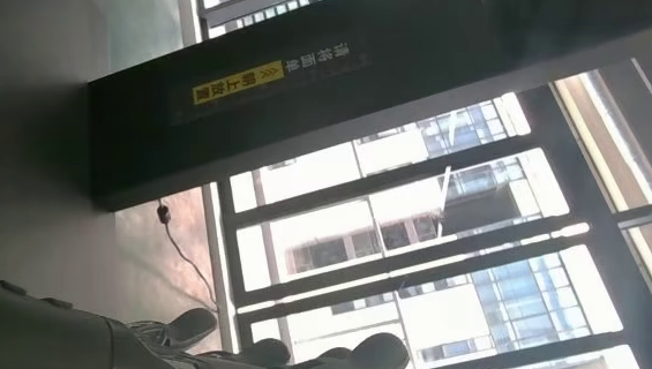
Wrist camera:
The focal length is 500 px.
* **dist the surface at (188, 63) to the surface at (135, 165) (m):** 0.118
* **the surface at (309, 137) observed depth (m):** 0.447
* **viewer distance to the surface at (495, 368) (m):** 2.626
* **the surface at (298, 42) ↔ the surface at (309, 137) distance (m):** 0.102
